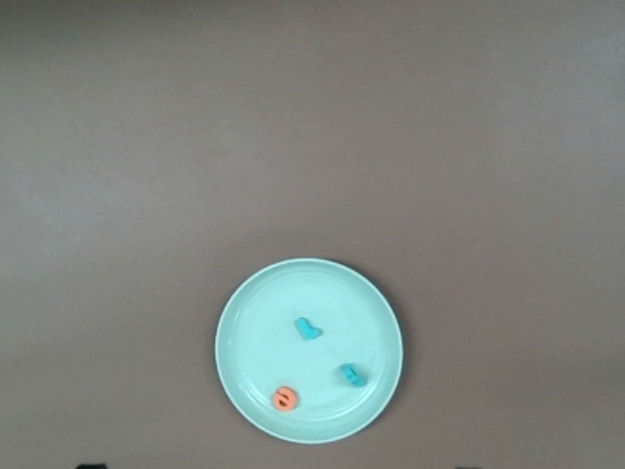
Depth of point 413,155 from the viewer in centimeters?
Answer:
61.6 cm
From where this photo was taken, how far away is point 17,341 in centimeters?
Answer:
68.0 cm
Camera-to-point 223,11 range in centimeters?
Answer:
63.3 cm
What depth would a depth sensor at the camera report for point 113,268 in centimeters?
Answer:
66.2 cm
Estimate depth: point 498,419. [centimeters]
Answer:
61.7 cm
